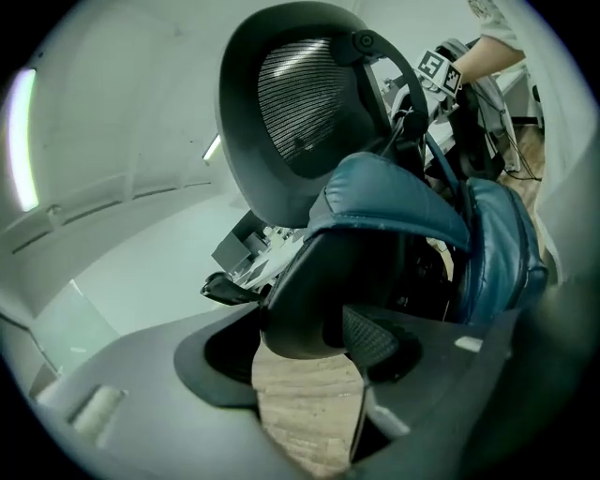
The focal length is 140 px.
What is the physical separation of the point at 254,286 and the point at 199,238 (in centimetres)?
222.8

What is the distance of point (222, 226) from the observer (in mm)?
3131

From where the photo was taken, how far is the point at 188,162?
2.51 meters

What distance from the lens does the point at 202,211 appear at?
289.1cm

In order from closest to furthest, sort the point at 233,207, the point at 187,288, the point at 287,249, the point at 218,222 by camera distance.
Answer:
the point at 287,249 < the point at 187,288 < the point at 218,222 < the point at 233,207

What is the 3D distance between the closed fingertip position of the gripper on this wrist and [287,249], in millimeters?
925

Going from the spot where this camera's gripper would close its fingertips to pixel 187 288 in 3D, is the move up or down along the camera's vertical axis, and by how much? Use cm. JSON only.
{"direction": "down", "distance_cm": 74.6}

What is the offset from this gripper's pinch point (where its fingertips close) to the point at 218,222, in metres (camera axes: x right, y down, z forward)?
(-1.983, -0.426, 2.995)

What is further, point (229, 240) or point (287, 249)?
point (229, 240)

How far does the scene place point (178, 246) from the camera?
2.05 m

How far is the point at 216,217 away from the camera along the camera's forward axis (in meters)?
3.12

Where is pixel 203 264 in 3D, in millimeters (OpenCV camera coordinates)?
(-1782, 490, 2271)

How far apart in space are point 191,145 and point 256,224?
256.8 cm

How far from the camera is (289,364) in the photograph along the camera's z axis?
1.13m

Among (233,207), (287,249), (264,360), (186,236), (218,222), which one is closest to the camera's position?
(287,249)

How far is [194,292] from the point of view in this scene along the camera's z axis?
1.89m

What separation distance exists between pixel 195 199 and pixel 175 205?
598 millimetres

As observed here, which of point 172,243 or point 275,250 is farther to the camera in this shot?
point 172,243

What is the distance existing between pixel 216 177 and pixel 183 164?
45.86 inches

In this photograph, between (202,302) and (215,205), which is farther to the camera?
(215,205)

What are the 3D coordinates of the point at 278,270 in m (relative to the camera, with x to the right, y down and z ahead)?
(-0.154, 0.222, 0.948)

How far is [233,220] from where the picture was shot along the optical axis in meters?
3.55

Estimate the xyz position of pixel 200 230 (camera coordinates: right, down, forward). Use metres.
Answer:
(-2.112, -0.167, 2.589)

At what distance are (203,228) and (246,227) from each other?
1.86m

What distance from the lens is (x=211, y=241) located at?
2.66 metres

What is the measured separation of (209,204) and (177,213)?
0.92m
